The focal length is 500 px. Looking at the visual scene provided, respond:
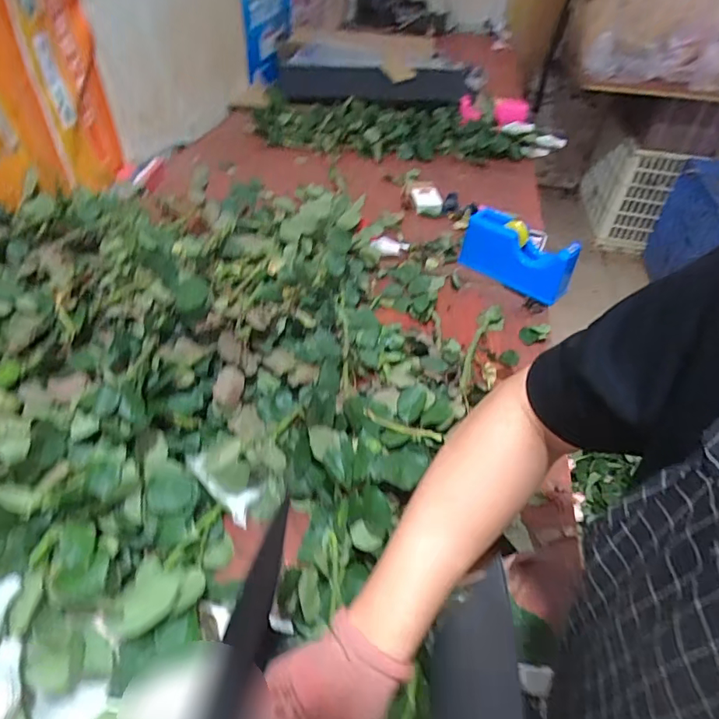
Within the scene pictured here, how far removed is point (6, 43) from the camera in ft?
2.691

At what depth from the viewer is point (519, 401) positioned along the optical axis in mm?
362

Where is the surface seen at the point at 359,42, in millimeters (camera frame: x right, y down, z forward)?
(-2, -1559, 2438)

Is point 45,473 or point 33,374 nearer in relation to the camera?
point 45,473

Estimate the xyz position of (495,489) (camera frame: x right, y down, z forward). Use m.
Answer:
(0.097, 0.093, 0.354)

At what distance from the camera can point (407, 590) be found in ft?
1.137

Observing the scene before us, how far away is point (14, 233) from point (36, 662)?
0.727m

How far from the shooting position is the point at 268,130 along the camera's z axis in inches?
56.94

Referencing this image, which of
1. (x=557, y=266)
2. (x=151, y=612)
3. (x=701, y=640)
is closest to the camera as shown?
(x=701, y=640)

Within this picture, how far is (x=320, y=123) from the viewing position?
5.185 feet

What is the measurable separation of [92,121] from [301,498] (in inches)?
37.35

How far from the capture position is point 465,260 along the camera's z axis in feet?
3.118

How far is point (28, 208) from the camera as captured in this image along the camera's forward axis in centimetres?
86.4

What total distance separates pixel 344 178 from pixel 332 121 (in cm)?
51.3

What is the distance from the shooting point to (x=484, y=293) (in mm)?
927

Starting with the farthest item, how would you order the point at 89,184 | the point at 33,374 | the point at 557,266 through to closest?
the point at 89,184, the point at 557,266, the point at 33,374

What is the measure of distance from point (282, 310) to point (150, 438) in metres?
0.272

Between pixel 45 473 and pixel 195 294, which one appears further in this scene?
pixel 195 294

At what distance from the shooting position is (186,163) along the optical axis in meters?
1.356

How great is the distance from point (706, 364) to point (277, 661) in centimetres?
33.5

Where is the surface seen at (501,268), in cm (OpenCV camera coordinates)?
(26.3, -16.8, 91.9)

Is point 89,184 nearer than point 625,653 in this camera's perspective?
No

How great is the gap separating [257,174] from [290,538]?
111.6cm
